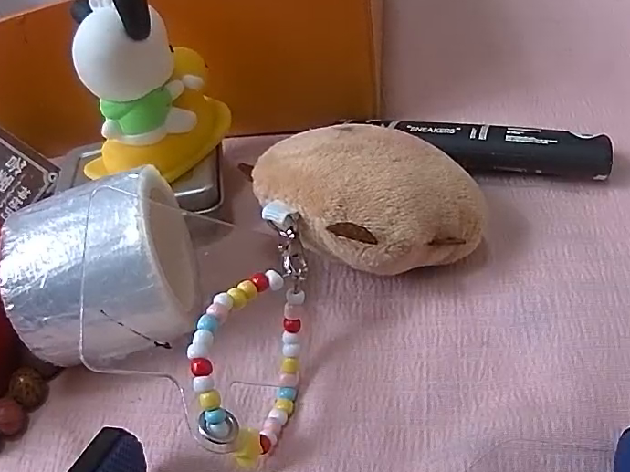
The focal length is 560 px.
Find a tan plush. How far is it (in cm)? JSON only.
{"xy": [376, 199], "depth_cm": 12.4}
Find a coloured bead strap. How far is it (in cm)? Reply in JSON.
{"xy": [219, 425], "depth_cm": 10.5}
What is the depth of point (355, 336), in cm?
13.4
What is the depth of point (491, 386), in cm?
12.2
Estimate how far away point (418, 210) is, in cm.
12.7
